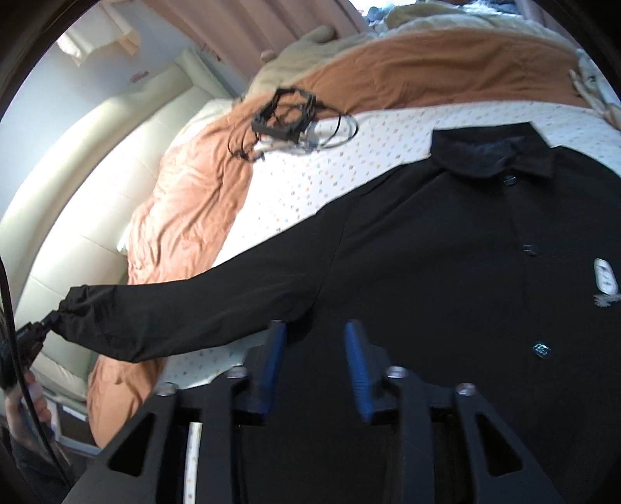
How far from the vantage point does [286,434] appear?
16.9 cm

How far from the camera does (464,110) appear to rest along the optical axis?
11.75 inches

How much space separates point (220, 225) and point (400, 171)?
368 millimetres

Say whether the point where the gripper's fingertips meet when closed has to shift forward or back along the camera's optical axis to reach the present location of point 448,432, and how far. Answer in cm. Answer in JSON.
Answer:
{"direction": "back", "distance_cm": 7.3}

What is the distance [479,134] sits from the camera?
0.235 metres

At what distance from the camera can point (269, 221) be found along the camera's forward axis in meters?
0.383

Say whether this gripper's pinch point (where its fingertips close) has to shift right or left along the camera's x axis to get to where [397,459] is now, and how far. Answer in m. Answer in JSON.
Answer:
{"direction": "right", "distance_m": 0.020}

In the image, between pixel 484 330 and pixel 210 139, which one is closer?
pixel 484 330

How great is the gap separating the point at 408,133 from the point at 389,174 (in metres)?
0.129

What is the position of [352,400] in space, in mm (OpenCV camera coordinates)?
(30, 106, 164)

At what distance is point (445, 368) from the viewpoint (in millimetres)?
145

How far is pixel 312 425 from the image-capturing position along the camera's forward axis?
165 mm

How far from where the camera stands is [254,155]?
493mm

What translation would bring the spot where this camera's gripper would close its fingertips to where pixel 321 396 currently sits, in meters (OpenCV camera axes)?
(0.004, 0.072, 0.049)

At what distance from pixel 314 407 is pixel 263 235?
0.268 metres

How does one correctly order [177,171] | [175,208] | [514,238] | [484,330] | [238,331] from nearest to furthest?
[484,330] < [514,238] < [238,331] < [175,208] < [177,171]

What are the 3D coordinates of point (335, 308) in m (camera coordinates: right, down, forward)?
(0.020, 0.040, 0.221)

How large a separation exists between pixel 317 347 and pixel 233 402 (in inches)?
5.78

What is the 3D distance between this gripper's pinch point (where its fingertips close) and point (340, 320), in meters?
0.085

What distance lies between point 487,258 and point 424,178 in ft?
0.425

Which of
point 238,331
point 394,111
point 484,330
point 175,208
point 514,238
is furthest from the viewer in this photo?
point 175,208

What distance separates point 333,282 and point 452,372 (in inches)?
5.50

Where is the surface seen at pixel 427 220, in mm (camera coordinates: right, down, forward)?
(115, -46, 221)

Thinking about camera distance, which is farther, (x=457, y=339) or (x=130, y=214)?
(x=130, y=214)

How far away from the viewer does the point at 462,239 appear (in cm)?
19.1

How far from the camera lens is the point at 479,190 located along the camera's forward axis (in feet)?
0.676
